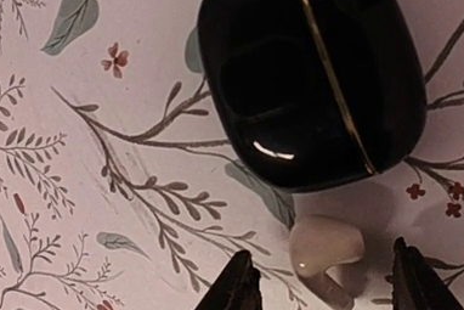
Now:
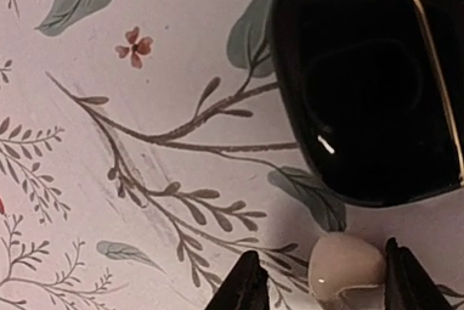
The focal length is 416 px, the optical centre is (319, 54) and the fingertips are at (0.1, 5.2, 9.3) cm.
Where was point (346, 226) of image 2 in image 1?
[295, 214]
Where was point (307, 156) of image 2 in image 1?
[235, 146]
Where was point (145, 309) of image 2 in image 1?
[138, 295]
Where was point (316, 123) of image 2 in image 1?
[232, 116]
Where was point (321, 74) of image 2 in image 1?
[232, 72]
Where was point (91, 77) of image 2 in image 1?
[85, 88]
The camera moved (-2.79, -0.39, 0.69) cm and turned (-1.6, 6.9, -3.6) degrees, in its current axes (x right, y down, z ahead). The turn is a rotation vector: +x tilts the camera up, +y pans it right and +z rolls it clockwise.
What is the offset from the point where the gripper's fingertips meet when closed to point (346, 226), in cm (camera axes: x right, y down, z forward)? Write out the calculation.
In image 1: (295, 214)
Lens distortion: large, but it has little effect on this depth
Corrected for the turn = (295, 214) rotated by (1.6, -6.9, 3.6) degrees = (235, 200)
Disparity in x = 235 - 346 = -111 px
Pixels from centre = 235 - 319 = -84 px
Depth = (focal length · move right - pixels from centre · move ahead) / disparity = (416 · (-2.79) - (-84) · 0.69) / (-111) = (-1160.64 - (-57.96)) / (-111) = -1102.68 / (-111) = 9.9 cm
Right of the camera ≈ 0.7 cm
Down from the camera ≈ 4.4 cm
From the fingertips = (right, down, depth) - fingertips = (0.7, 4.4, 9.9) - (0.1, 5.2, 9.3) = (0.6, -0.8, 0.6) cm
Is that point where the fingertips would close? maybe
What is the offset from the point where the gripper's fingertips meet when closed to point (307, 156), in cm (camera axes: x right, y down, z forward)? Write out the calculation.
In image 1: (235, 146)
Lens distortion: small
Corrected for the turn = (235, 146) rotated by (1.6, -6.9, 3.6) degrees = (176, 130)
Disparity in x = 176 - 307 = -131 px
Pixels from centre = 176 - 319 = -143 px
Depth = (focal length · move right - pixels from centre · move ahead) / disparity = (416 · (-2.79) - (-143) · 0.69) / (-131) = (-1160.64 - (-98.67)) / (-131) = -1061.97 / (-131) = 8.1 cm
Right of the camera = (x - centre x) · depth / focal length = (307 - 319) · 8.1 / 416 = -0.2 cm
Down from the camera = (y - centre y) · depth / focal length = (156 - 54) · 8.1 / 416 = 2.0 cm
From the fingertips = (right, down, depth) - fingertips = (-0.2, 2.0, 8.1) - (0.1, 5.2, 9.3) = (-0.3, -3.2, -1.2) cm
Is that point where the fingertips would close? no
